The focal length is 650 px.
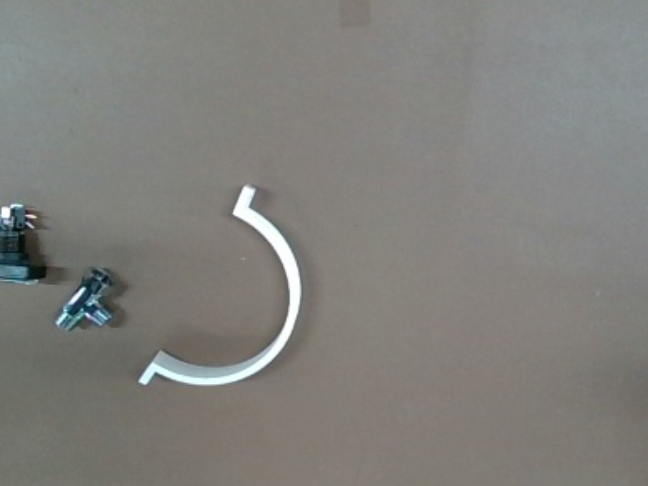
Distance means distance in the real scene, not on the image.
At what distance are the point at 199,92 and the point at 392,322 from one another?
253 millimetres

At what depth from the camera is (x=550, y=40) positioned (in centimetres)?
52.2

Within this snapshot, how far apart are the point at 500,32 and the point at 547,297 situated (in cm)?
22.5

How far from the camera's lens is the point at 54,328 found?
578mm

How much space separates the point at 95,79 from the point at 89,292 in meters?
0.18

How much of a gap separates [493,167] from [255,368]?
26.7 centimetres

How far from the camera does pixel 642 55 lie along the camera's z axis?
0.52m

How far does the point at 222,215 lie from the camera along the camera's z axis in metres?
0.56

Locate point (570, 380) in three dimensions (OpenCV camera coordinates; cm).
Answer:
(22.2, 12.4, 56.5)

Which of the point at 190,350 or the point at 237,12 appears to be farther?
the point at 190,350

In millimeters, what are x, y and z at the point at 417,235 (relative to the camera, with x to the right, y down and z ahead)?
(80, -6, 551)

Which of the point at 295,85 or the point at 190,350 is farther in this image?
the point at 190,350

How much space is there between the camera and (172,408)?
585mm

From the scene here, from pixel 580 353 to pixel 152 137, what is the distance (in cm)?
41.5

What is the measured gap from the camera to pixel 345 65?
20.97 inches

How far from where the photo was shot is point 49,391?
588 mm

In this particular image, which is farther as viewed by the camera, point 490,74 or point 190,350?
point 190,350

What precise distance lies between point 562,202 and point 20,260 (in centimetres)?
46.2

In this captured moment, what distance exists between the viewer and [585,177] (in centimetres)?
53.7

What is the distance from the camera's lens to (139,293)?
0.57m

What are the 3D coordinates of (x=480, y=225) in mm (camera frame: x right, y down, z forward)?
(134, -15, 547)
